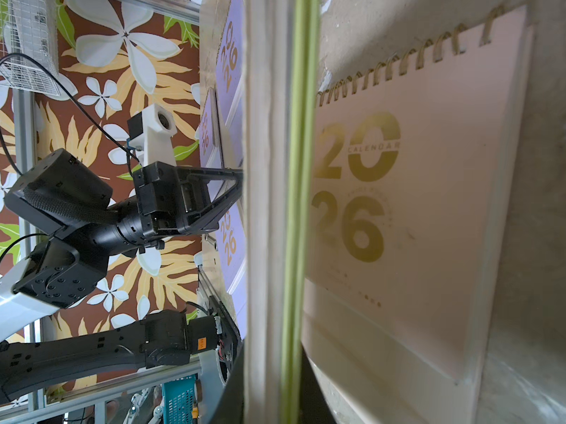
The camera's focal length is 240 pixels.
Euclidean the surface at <94, 42>–the surface at <62, 240> ... 63.4cm
depth at the surface at <489, 380> ... 11.0cm
the surface at <220, 269> z distance from camera ... 52.9cm
Euclidean the surface at <387, 140>–the surface at <220, 269> ... 47.1cm
camera depth of the surface at <39, 139> ... 55.5cm
viewer distance to the surface at <387, 140> ... 13.1cm
depth to the surface at <344, 18> ... 17.6cm
camera depth of the surface at <62, 240> ... 23.6cm
